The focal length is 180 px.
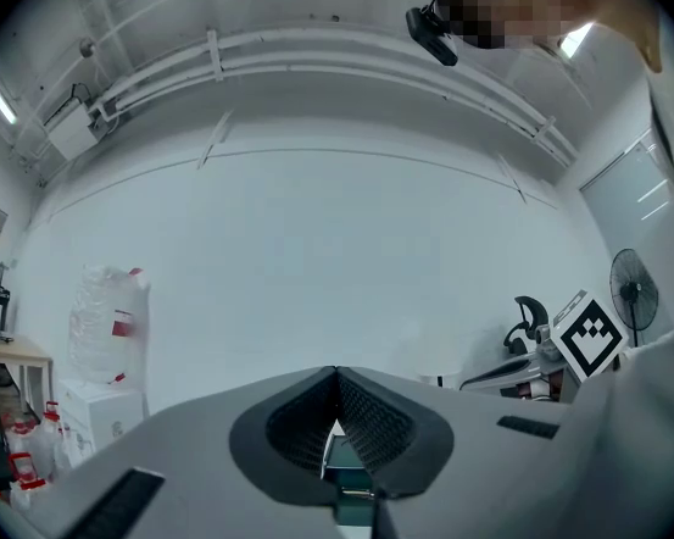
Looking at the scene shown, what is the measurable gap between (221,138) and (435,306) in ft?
6.035

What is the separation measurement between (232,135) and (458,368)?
6.417ft

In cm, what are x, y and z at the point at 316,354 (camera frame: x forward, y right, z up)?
(65.0, -7.9, -31.8)

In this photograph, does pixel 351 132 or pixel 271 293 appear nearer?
pixel 271 293

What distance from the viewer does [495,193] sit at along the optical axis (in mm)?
1104

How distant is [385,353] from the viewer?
669 millimetres

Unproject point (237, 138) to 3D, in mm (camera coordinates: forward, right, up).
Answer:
(1136, -758, 995)

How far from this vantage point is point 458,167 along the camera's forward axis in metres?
1.138

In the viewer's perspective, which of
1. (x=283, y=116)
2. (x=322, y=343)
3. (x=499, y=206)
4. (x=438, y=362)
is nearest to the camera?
(x=438, y=362)

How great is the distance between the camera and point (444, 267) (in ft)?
2.714

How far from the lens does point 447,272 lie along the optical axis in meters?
0.820

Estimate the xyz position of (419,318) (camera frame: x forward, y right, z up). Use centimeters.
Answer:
(72.9, 35.5, -21.1)

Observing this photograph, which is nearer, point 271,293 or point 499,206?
point 271,293

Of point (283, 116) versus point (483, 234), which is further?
point (283, 116)

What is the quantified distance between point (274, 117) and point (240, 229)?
1.153 m

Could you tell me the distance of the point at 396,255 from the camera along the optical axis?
2.707ft

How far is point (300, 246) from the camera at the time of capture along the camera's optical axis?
80.1 centimetres

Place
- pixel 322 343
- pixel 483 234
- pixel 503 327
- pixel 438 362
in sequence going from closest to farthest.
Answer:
pixel 438 362, pixel 322 343, pixel 503 327, pixel 483 234

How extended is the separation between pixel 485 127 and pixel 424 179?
203.1 centimetres

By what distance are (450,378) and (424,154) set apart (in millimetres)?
1412

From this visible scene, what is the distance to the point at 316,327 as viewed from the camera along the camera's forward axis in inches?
27.02

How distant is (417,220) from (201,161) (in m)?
1.394

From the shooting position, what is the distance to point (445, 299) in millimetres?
770
